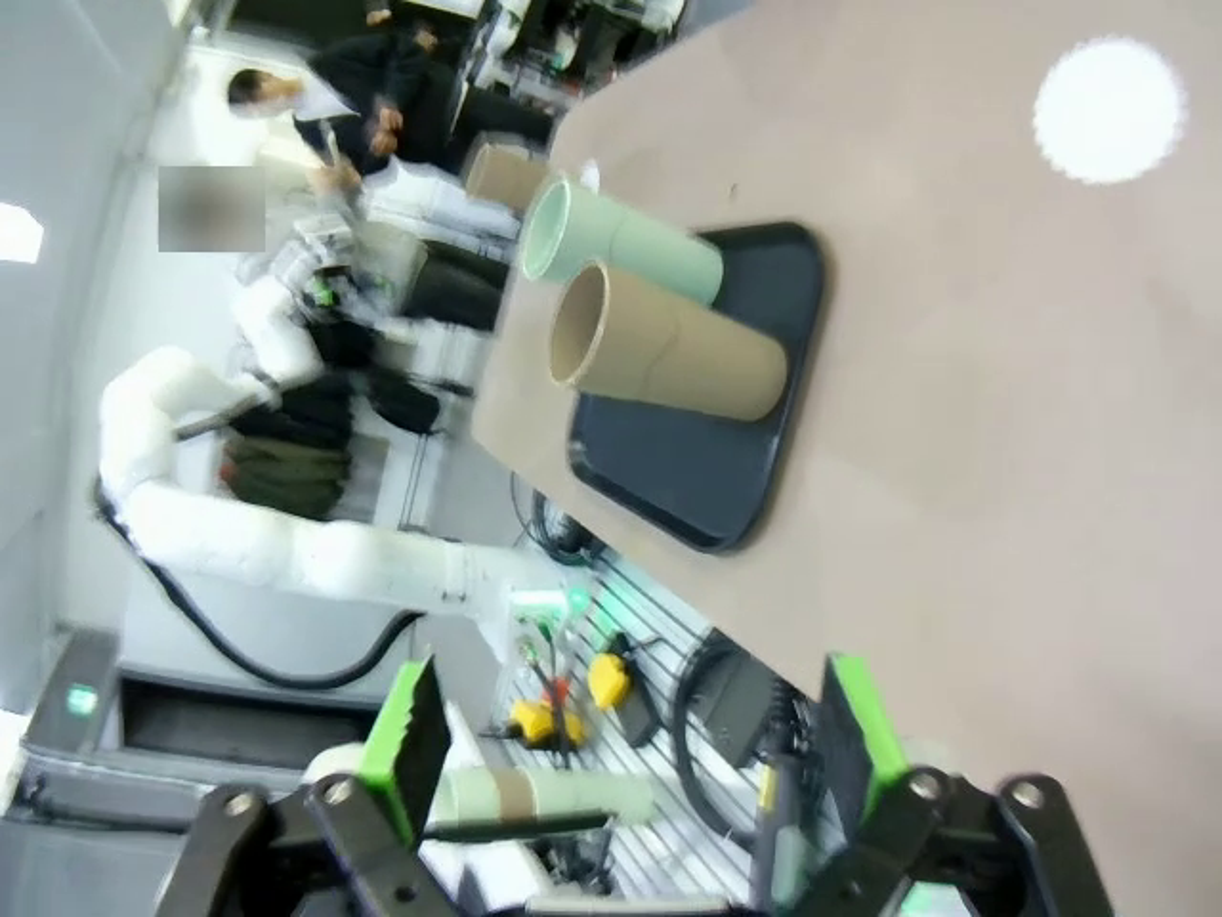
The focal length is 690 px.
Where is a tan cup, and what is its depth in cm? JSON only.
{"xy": [631, 339], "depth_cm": 41.7}
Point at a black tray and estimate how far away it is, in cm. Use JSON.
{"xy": [694, 472], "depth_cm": 57.2}
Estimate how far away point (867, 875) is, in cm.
7.1
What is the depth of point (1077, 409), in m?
0.294
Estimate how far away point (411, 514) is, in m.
4.471
